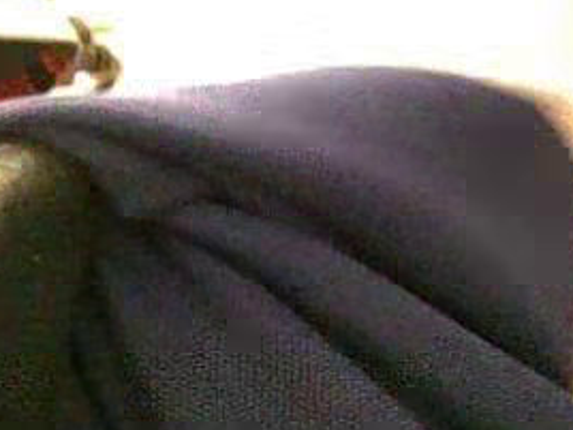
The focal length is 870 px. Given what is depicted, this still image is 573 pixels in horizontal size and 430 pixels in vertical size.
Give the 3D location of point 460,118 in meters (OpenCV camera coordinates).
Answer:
(0.024, -0.013, 0.118)

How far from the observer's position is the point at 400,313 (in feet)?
0.306

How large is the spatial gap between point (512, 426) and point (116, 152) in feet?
0.163

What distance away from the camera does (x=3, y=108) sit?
86 mm

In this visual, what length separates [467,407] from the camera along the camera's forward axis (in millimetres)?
90

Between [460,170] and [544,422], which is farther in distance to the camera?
[460,170]

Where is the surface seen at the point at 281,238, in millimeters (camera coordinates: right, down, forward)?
(0, 3, 95)

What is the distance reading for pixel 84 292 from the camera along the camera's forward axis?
9.0cm

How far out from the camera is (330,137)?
0.101 metres

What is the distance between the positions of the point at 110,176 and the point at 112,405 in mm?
24

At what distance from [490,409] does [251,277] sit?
1.14 inches

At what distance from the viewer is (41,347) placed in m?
0.076

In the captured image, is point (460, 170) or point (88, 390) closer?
point (88, 390)

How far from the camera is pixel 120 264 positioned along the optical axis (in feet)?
0.306

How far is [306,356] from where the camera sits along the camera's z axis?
93mm
